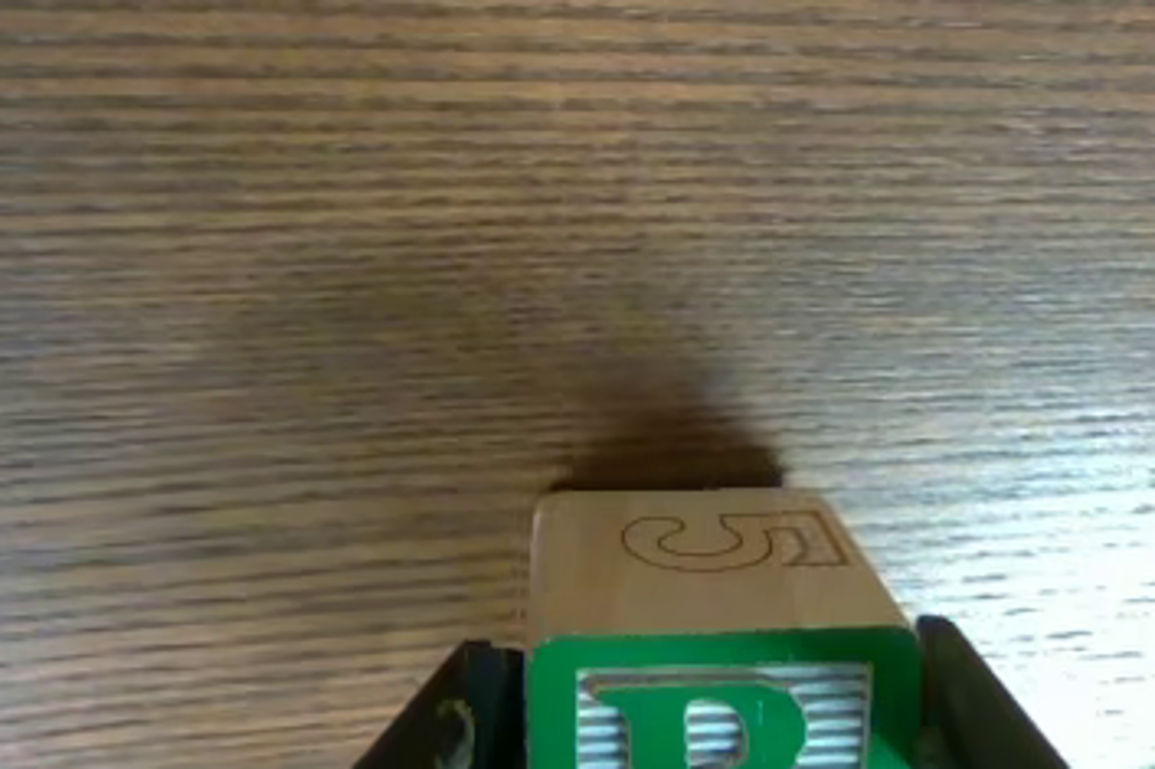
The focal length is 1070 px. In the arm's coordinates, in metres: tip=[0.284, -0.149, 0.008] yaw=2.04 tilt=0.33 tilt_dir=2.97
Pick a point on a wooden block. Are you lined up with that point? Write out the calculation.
Wooden block: pixel (724, 643)
Where the gripper would land: (669, 698)
Offset right in the image ≈ 0.001 m
Offset up in the image ≈ 0.014 m
Image right, in the arm's axes = (cos(yaw), sin(yaw)) = (cos(2.04), sin(2.04)) = (-0.452, 0.892)
Image up, in the arm's axes = (-sin(yaw), cos(yaw)) = (-0.892, -0.452)
Move = offset right × image right + offset up × image up = 0.001 × (-0.452, 0.892) + 0.014 × (-0.892, -0.452) = (-0.013, -0.005) m
Goal = tip + move = (0.284, -0.149) + (-0.013, -0.005) = (0.271, -0.154) m
Distance to move = √((-0.013)² + (-0.005)²) = 0.014 m
Lined up (within 0.02 m)? 0.014 < 0.02, so yes
